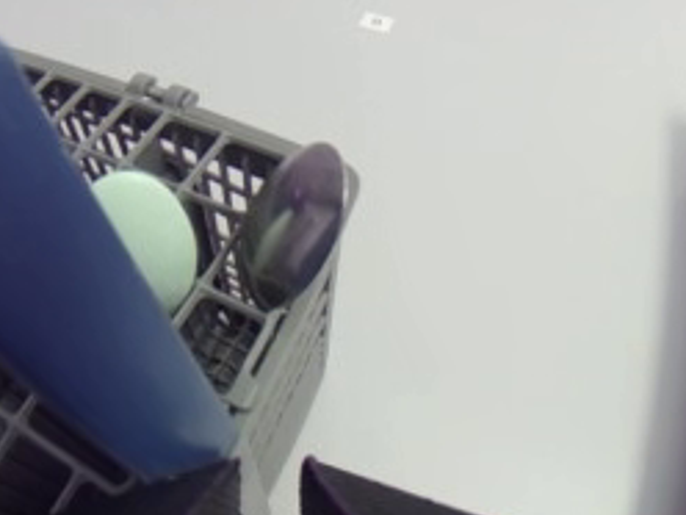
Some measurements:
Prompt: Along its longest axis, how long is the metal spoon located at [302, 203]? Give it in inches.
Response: 1

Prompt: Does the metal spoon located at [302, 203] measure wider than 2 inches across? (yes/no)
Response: no

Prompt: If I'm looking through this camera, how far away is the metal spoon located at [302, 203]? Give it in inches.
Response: 4

